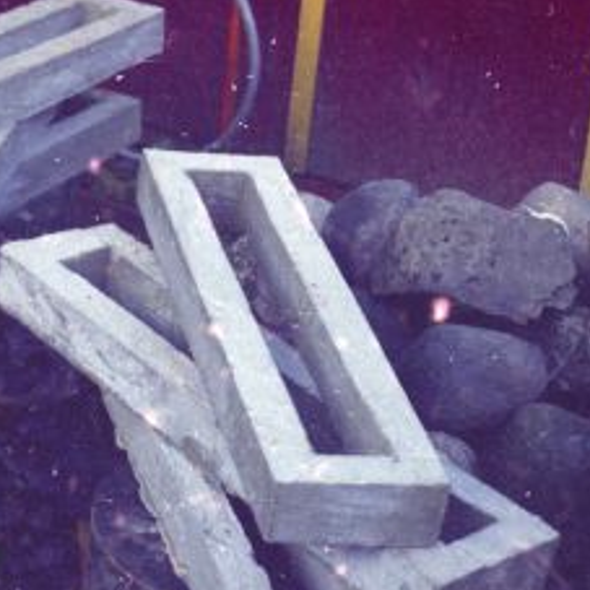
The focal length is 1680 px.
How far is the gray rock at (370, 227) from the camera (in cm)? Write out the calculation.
Opposite edges: (403, 180), (350, 283)
Real size: about 28.7 cm
Size in pixels = sqrt((403 - 350)^2 + (283 - 180)^2) = 116 px
Distance = focal length * real size / size in pixels = 1680 * 28.7 / 116 = 415.7 cm
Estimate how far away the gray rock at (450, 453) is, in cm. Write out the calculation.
Opposite edges: (430, 433), (476, 466)
Real size: about 12.1 cm
Size in pixels = sqrt((476 - 430)^2 + (466 - 433)^2) = 57 px
Distance = focal length * real size / size in pixels = 1680 * 12.1 / 57 = 356.6 cm
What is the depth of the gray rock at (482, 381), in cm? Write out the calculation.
Opposite edges: (399, 374), (548, 375)
Real size: about 32.8 cm
Size in pixels = sqrt((548 - 399)^2 + (375 - 374)^2) = 149 px
Distance = focal length * real size / size in pixels = 1680 * 32.8 / 149 = 369.8 cm
